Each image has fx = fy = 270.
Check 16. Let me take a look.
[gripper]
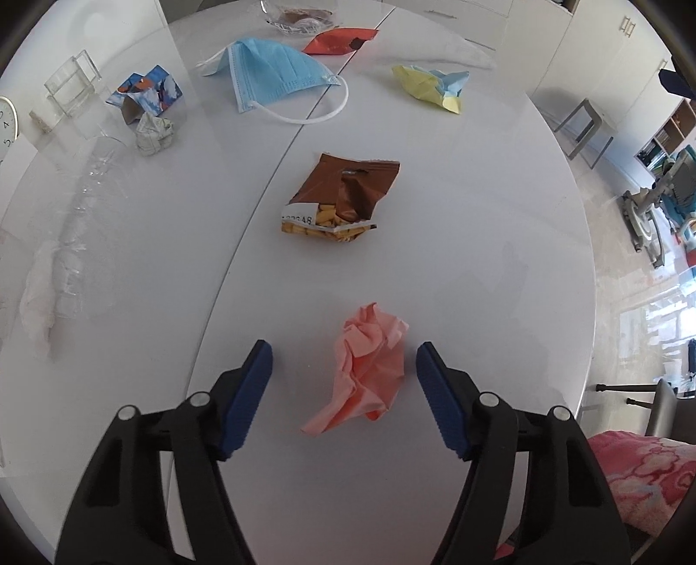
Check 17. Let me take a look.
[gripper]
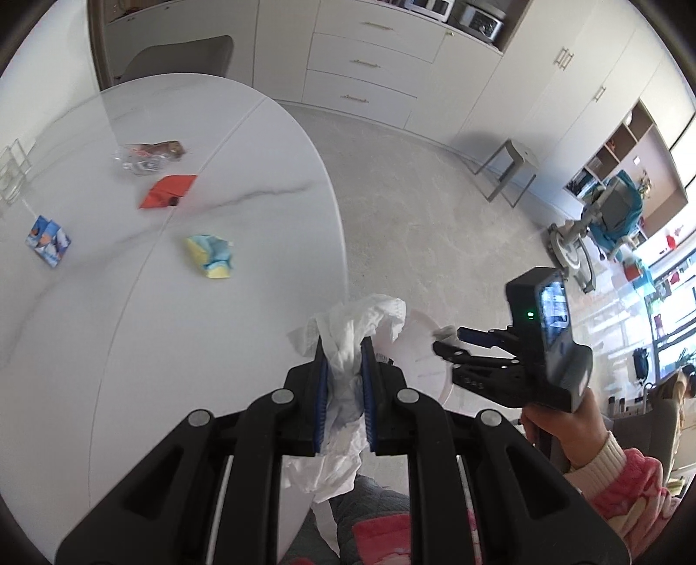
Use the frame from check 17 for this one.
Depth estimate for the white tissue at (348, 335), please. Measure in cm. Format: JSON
{"answer_cm": 11.8}
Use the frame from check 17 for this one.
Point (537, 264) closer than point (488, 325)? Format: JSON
{"answer": false}
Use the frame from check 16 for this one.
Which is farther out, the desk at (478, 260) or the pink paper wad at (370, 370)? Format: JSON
{"answer": "desk"}
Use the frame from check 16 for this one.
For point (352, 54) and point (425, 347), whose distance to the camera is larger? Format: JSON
{"answer": "point (352, 54)"}
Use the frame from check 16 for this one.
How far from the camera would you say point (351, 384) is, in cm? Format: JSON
{"answer_cm": 9.6}
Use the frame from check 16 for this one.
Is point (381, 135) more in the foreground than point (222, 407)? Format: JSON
{"answer": false}
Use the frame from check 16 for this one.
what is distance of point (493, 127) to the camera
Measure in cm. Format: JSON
{"answer_cm": 17.2}
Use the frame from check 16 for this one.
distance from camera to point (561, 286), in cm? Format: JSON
{"answer_cm": 13.3}
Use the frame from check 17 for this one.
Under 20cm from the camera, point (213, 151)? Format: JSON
{"answer": false}
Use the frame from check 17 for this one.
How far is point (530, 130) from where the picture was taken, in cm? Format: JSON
{"answer_cm": 139.3}
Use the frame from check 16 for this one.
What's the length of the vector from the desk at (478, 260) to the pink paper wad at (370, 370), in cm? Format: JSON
{"answer_cm": 8.7}
